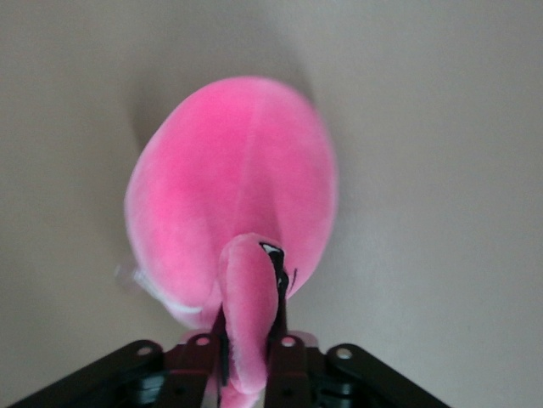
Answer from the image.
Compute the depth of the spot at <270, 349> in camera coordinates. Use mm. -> about 120 mm
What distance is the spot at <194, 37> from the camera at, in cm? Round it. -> about 25 cm
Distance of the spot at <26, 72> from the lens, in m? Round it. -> about 0.27 m
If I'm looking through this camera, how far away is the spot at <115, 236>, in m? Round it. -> about 0.34 m
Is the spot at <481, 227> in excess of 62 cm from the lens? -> nope
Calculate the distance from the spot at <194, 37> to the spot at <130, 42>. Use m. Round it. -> about 0.05 m
